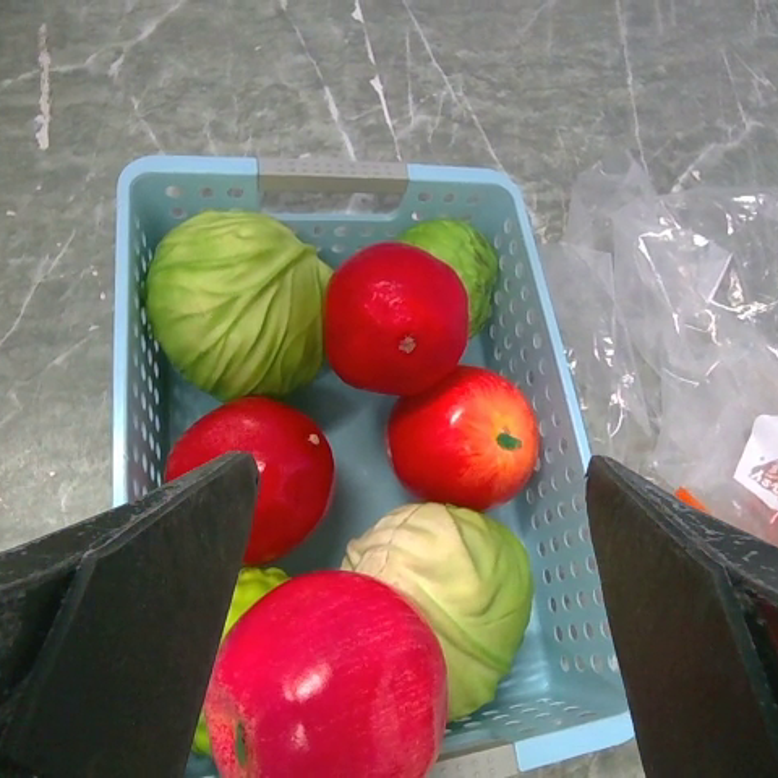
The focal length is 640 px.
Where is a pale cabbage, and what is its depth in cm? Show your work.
Position in the image: (454, 574)
Edge pixels: (397, 507), (510, 665)
Span in the image = √((510 - 397)² + (665 - 507)²) = 194 px
Actual span ≈ 8.5 cm
Distance from the camera = focal length × actual span / span in the image = 640 × 8.5 / 194 = 28.0 cm
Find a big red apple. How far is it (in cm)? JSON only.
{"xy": [324, 683], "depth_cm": 18.5}
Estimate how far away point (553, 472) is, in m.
0.33
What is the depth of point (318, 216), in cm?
35.8
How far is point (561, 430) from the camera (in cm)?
32.4
